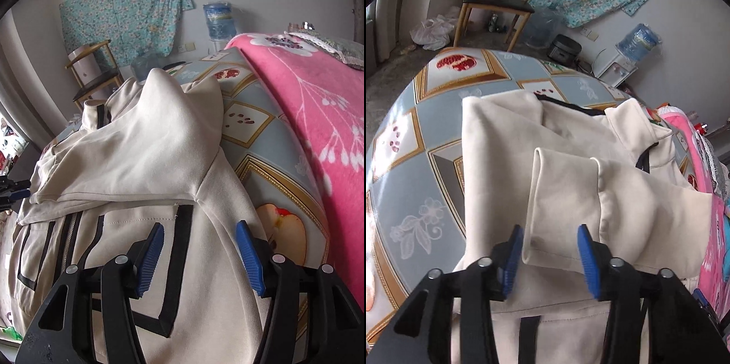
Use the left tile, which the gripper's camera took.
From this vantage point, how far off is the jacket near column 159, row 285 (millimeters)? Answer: roughly 130 mm
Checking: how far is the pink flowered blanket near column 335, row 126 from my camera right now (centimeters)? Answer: roughly 14.1 cm
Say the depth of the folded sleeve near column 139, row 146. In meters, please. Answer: roughly 0.195 m
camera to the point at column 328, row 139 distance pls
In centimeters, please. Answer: roughly 14.2 cm
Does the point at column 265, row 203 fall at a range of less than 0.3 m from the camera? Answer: yes
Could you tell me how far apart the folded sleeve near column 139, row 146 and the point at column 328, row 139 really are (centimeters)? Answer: roughly 22.7 cm
